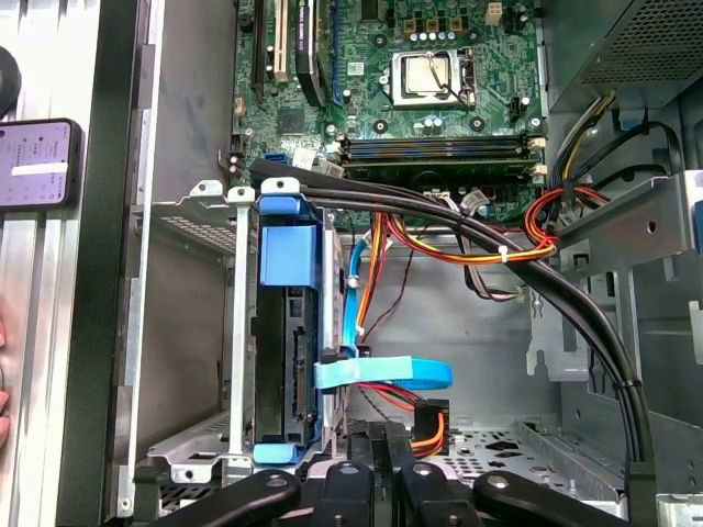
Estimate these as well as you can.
Input: Give me the depth of the disk @ column 291, row 363.
Output: Roughly 18.7 centimeters from the viewpoint.
Input: What's the distance to point column 99, row 377 from the camera position?
Output: 17.1 centimeters, roughly.
Input: Say the depth of the orange-and-black power plug @ column 428, row 422.
Output: Maybe 18.3 centimeters.
Input: Point column 237, row 194 — depth?
Output: About 19.4 centimeters from the camera.
Input: How far do you reckon the disk @ column 291, row 363 is from the orange-and-black power plug @ column 428, row 422?
Output: It comes to 6.3 centimeters.
Input: distance camera point column 265, row 99
Output: Somewhere near 35.1 centimeters.
